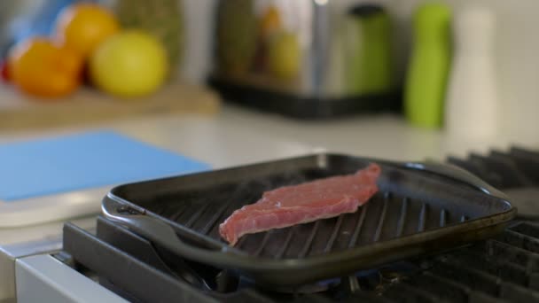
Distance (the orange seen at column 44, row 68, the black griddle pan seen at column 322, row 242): 69 centimeters
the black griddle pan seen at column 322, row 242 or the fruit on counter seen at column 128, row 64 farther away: the fruit on counter
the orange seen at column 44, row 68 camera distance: 162 centimeters
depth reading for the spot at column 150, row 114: 163 centimeters
